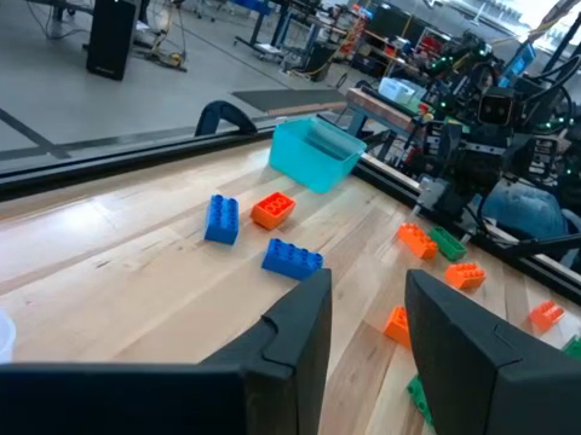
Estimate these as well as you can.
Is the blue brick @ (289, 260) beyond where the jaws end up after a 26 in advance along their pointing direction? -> no
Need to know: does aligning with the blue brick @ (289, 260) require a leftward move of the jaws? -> yes
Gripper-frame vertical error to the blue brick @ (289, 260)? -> down by 4.9 in
